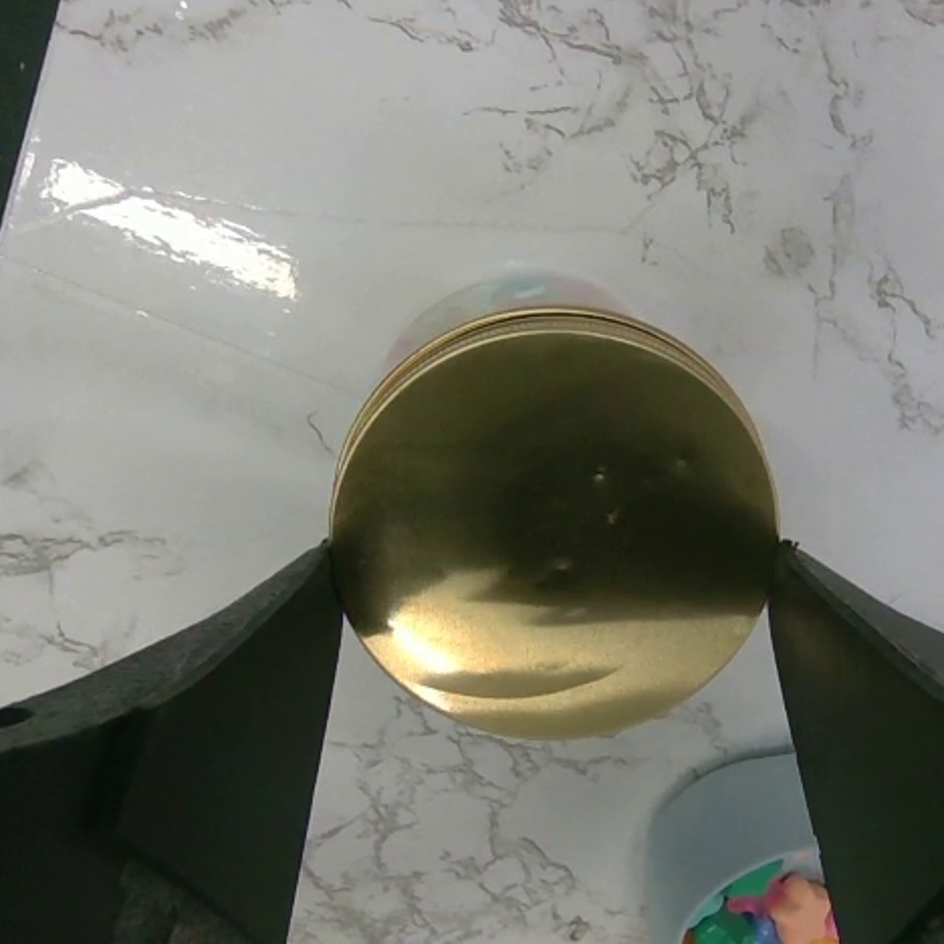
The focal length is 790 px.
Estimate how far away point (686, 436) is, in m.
0.136
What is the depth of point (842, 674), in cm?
11.3
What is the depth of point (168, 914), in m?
0.082
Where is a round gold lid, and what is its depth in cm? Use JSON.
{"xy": [555, 523], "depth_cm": 13.9}
